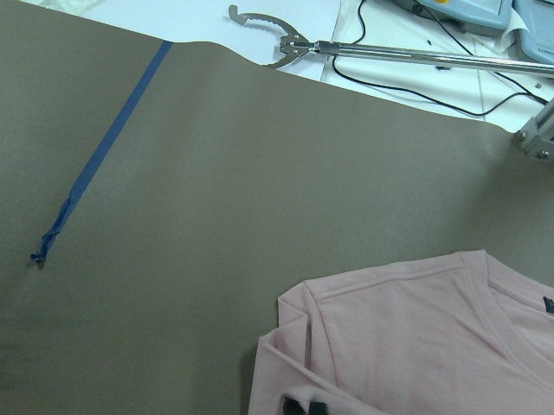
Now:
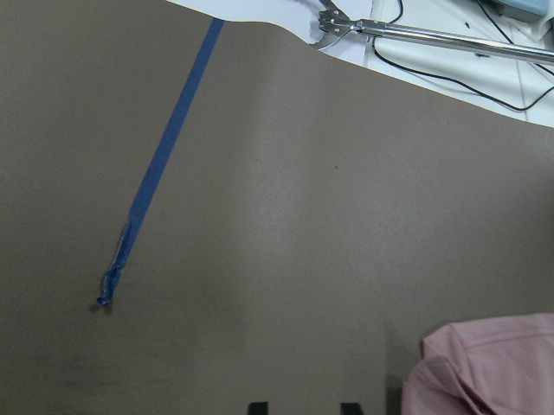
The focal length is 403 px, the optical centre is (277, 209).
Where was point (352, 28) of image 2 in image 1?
[310, 49]
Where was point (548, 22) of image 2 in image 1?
[509, 35]
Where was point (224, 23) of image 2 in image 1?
[172, 45]
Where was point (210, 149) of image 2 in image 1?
[146, 142]
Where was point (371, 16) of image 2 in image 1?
[332, 39]
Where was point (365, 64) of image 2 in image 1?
[323, 79]
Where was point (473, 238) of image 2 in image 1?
[384, 214]
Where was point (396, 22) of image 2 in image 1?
[357, 43]
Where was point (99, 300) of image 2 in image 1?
[32, 256]
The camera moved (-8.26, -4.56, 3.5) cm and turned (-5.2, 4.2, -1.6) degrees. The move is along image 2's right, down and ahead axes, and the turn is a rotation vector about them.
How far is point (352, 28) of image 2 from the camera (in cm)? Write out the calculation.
Same point in image 1: (310, 49)
Lens distortion: small
Corrected for the turn = (310, 49) rotated by (5.2, -4.2, 1.6) degrees = (286, 6)
Parallax in x = 286 − 352 = -66 px
Pixels from centre = 286 − 277 = 9 px
Depth = (focal length × move right − pixels from centre × move ahead) / parallax = (403 × (-8.26) − 9 × 3.5) / (-66) = (-3328.78 − 31.5) / (-66) = -3360.28 / (-66) = 50.9 cm
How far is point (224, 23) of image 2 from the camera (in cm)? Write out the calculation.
Same point in image 1: (172, 45)
Lens distortion: small
Corrected for the turn = (172, 45) rotated by (5.2, -4.2, 1.6) degrees = (140, -7)
Parallax in x = 140 − 224 = -84 px
Pixels from centre = 140 − 277 = -137 px
Depth = (focal length × move right − pixels from centre × move ahead) / parallax = (403 × (-8.26) − (-137) × 3.5) / (-84) = (-3328.78 − (-479.5)) / (-84) = -2849.28 / (-84) = 33.9 cm
